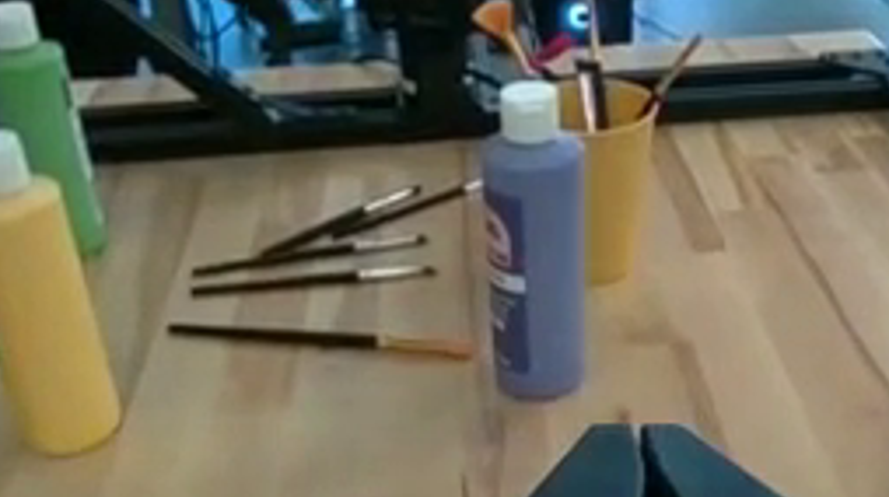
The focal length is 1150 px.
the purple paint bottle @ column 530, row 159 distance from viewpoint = 53 cm
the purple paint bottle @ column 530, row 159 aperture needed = 5 cm
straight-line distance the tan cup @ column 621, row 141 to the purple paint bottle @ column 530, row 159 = 12 cm
